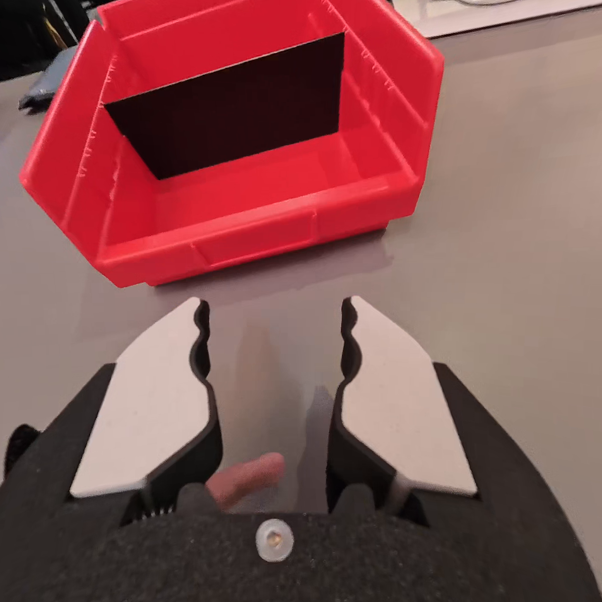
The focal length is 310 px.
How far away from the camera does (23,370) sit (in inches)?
8.36

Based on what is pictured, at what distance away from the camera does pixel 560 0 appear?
1.277ft

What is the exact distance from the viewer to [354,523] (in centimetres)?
4.9

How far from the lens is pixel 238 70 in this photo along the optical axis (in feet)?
0.83

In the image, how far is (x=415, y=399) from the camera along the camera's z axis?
0.259ft

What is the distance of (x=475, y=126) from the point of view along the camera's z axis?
0.29 meters

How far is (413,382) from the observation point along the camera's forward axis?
0.08m

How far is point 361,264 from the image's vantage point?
0.744 ft

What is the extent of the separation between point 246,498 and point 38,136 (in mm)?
232

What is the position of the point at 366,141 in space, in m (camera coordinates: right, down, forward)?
(0.048, -0.118, 0.248)

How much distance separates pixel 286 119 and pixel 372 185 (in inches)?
5.85

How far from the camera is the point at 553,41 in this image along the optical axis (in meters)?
0.35

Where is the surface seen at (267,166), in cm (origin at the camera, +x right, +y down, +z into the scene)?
(-3.3, -12.4, 30.0)

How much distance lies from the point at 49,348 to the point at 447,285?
287mm

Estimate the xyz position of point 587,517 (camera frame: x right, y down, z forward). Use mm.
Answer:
(121, 93, 135)

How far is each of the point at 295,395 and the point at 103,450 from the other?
0.13m

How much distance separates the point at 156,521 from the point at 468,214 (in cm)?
25.9

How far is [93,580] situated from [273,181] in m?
0.29
